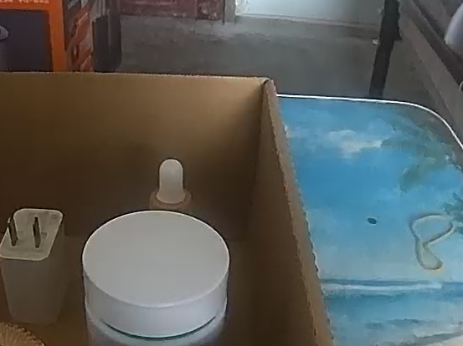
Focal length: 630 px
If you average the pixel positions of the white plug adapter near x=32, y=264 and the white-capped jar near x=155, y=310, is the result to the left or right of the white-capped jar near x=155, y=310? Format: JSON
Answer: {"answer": "left"}
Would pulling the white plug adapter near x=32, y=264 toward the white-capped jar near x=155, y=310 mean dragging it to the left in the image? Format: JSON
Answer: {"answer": "no"}
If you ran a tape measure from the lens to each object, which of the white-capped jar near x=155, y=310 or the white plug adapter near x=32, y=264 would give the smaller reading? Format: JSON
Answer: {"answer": "the white-capped jar"}
